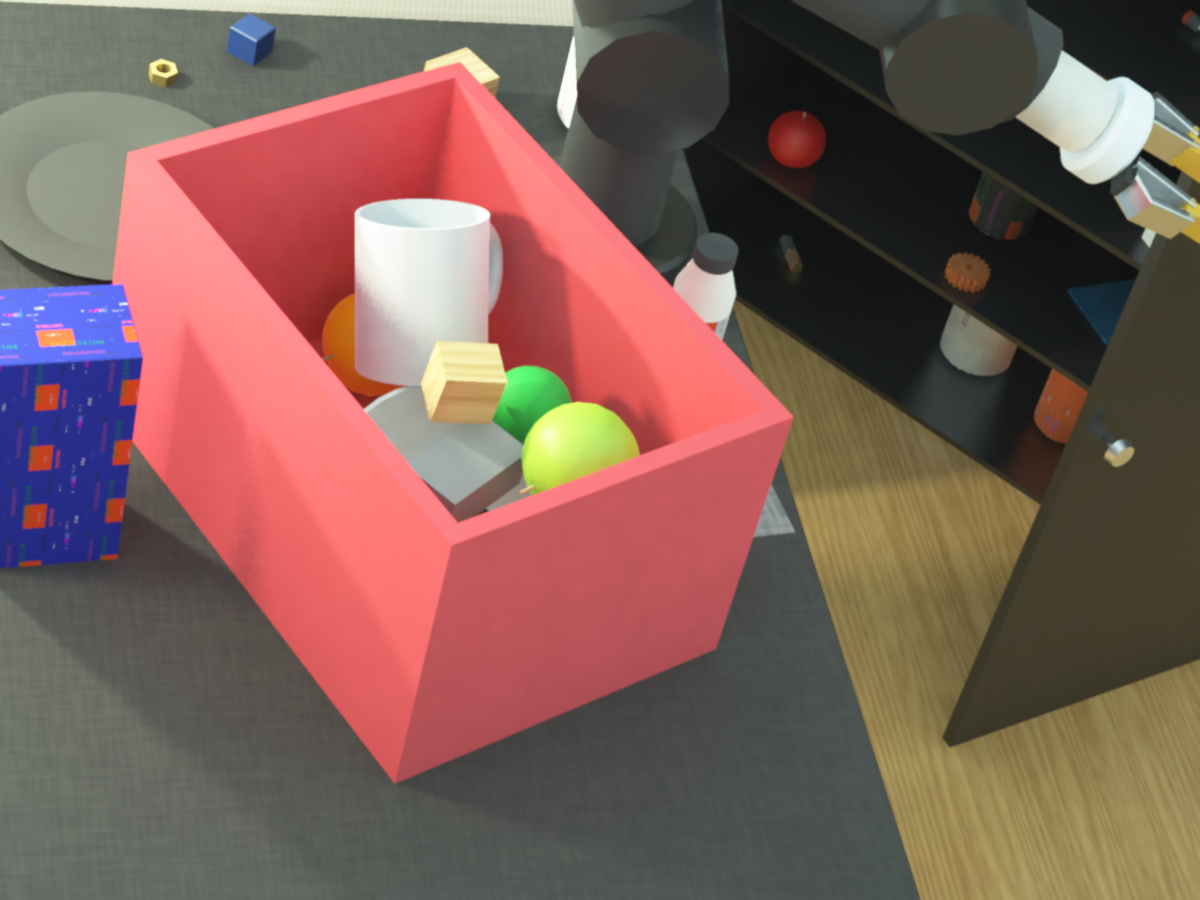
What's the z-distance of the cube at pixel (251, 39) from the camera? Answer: Approximately 2.42 m.
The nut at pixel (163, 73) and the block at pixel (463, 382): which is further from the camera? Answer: Looks like the nut.
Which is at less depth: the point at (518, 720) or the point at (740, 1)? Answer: The point at (518, 720) is closest.
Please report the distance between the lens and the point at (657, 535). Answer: Around 1.93 m.
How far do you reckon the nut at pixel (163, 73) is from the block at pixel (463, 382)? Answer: 0.56 m or so.
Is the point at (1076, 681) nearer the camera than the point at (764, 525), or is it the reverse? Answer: That would be the point at (764, 525).
